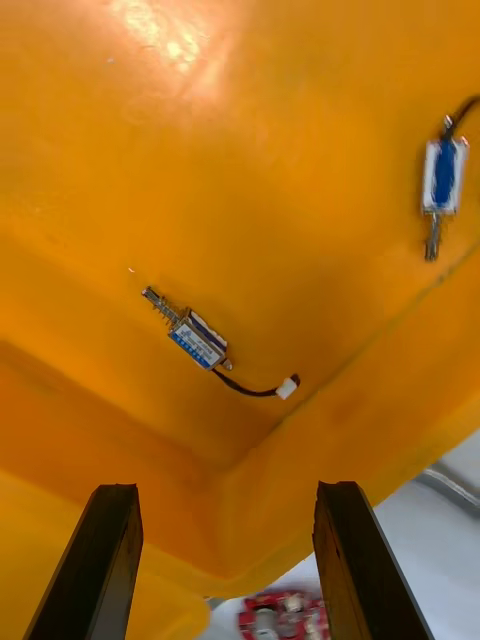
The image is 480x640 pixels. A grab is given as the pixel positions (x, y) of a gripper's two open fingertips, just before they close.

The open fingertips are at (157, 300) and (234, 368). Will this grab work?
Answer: Yes

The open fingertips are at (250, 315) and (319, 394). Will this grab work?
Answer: No

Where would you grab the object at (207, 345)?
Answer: [[175, 356], [222, 311]]

